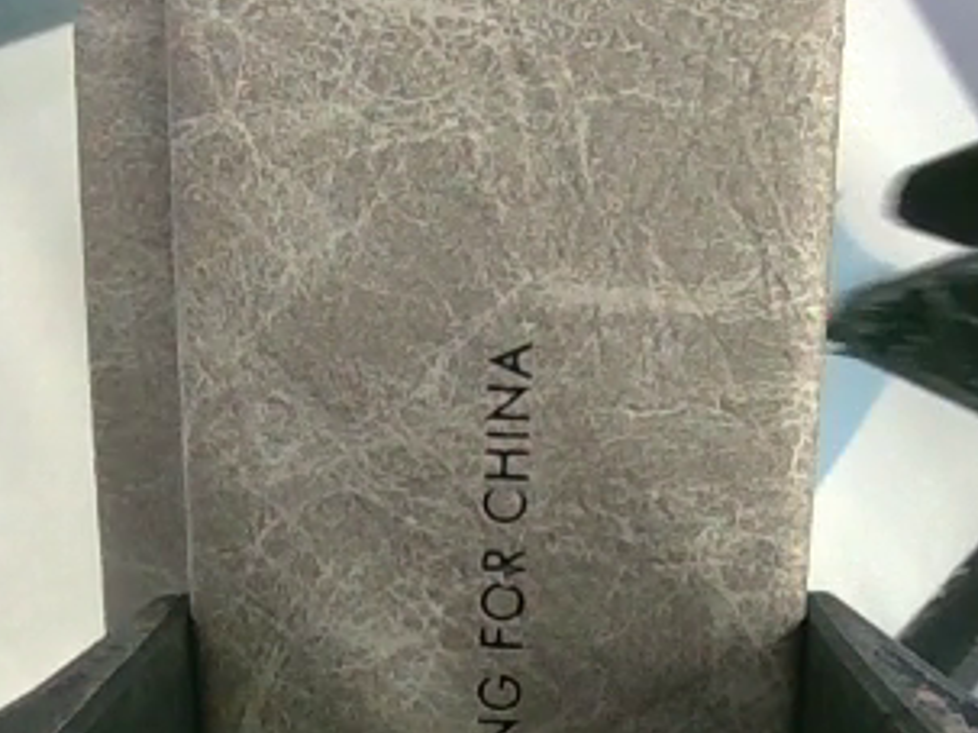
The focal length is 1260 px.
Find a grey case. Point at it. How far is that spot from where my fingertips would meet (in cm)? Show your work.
Where the fingertips would meet: pixel (496, 622), depth ≈ 14.9 cm
Grey case: pixel (508, 108), depth ≈ 11.3 cm
Ahead = object depth - fingertip depth = 11.3 - 14.9 = -3.6 cm
Right of the fingertips ≈ 0.2 cm
Down from the fingertips ≈ -5.1 cm
Straight-line distance = sqrt(ahead^2 + right^2 + down^2) = sqrt((-3.6)^2 + 0.2^2 + (-5.1)^2) = 6.2 cm
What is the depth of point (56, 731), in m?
0.100
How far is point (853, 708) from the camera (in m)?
0.114
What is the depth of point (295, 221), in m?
0.117
